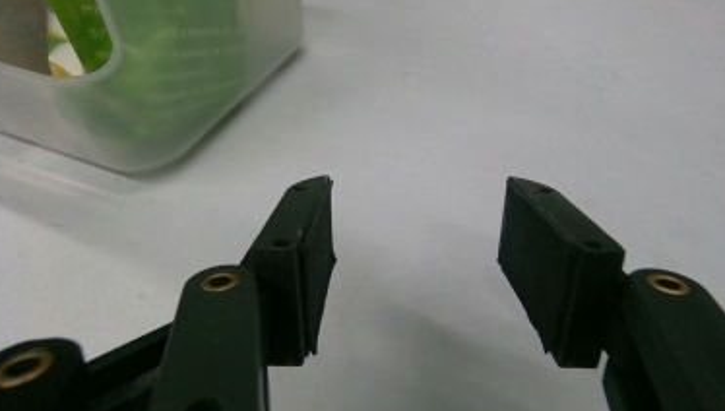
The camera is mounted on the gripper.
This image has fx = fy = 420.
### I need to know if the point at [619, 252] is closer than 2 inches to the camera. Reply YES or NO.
NO

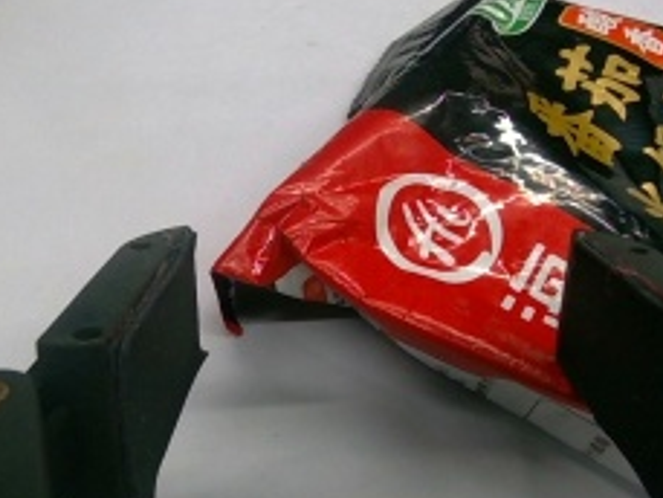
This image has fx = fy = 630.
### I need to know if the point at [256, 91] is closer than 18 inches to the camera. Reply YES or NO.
YES

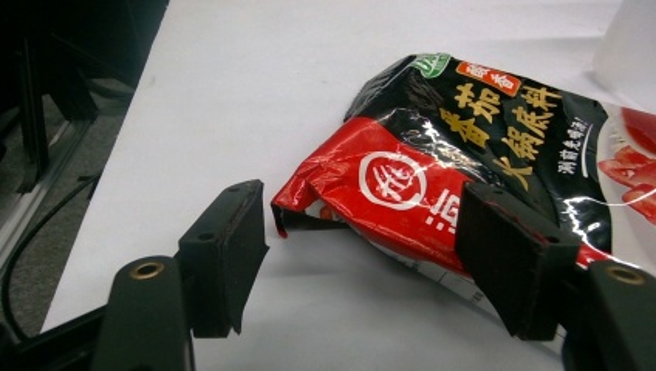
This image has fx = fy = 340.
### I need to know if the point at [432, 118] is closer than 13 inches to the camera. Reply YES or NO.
YES

